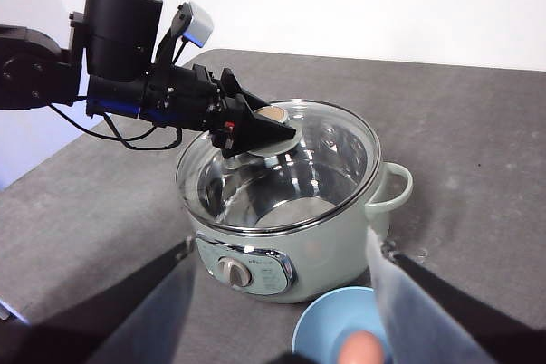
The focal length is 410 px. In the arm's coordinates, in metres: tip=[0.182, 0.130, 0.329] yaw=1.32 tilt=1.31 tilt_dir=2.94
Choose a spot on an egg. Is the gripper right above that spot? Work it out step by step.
Egg: pixel (360, 359)
Where the gripper would land: below the image
Gap right in the image: about 0.029 m
Gap up in the image: about 0.105 m
Image right, in the arm's axes = (cos(yaw), sin(yaw)) = (cos(1.32), sin(1.32)) = (0.248, 0.969)
Image up, in the arm's axes = (-sin(yaw), cos(yaw)) = (-0.969, 0.248)
Move = gap right * image right + gap up * image up = 0.029 * (0.248, 0.969) + 0.105 * (-0.969, 0.248) = (-0.095, 0.054) m
Goal = tip + move = (0.182, 0.130) + (-0.095, 0.054) = (0.087, 0.184) m
Length of the move = sqrt((-0.095)^2 + 0.054^2) = 0.109 m
Lined up (within 0.02 m)? 0.109 >= 0.02, so no
